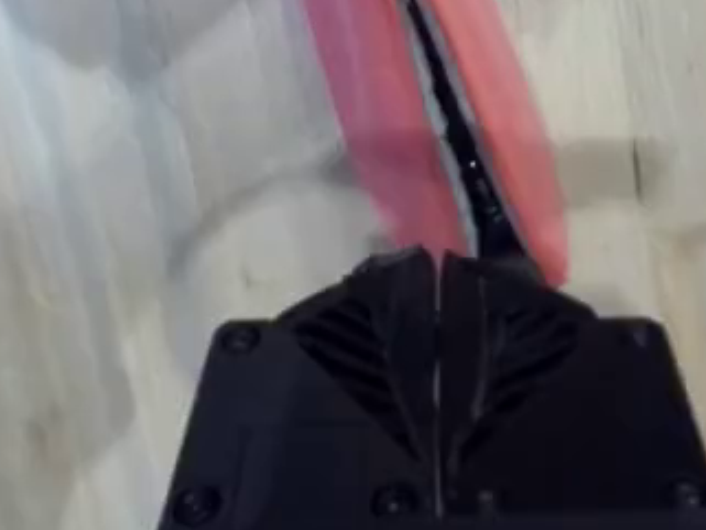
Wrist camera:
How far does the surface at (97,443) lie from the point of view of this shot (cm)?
approx. 45.1 cm

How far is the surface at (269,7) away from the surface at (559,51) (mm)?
approx. 148 mm

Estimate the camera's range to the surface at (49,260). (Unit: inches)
approx. 17.1 in

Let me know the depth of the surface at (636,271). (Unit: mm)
approx. 415 mm

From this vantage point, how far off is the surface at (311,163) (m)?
approx. 0.415 m

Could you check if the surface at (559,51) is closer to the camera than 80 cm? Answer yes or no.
yes

